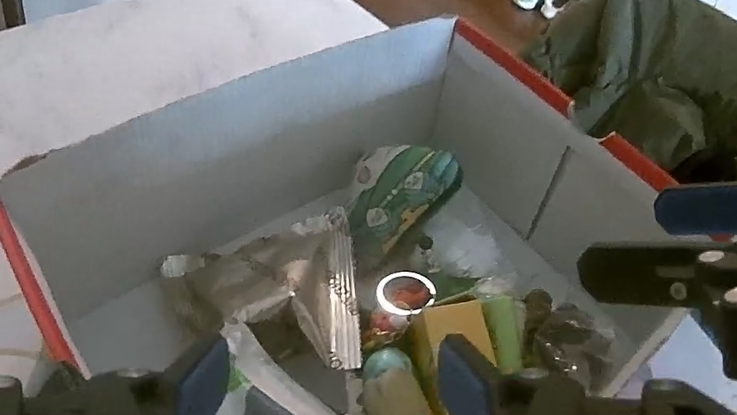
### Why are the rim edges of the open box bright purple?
The edges of the box are red, not purple.

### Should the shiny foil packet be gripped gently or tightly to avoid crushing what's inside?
Gently

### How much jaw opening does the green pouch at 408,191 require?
The width of the green pouch at 408,191 is 6.5 cm.

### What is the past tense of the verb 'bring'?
The past tense of 'bring' is 'brought'.

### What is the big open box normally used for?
holding and carrying things

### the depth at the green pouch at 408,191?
The green pouch at 408,191 appears at a camera distance of 32.3 cm.

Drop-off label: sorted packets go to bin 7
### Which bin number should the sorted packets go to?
The sorted packets should go to bin 7.

